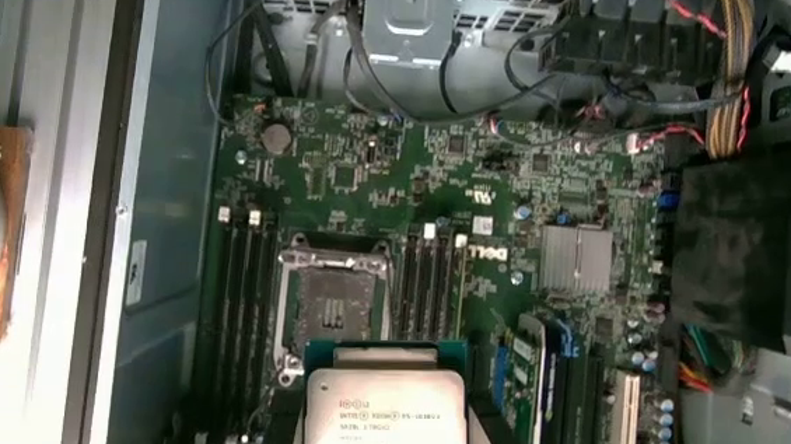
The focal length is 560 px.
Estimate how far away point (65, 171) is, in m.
0.407
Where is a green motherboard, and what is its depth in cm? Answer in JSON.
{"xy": [363, 226], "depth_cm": 37.9}
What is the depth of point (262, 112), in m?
0.385
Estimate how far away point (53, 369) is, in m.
0.399
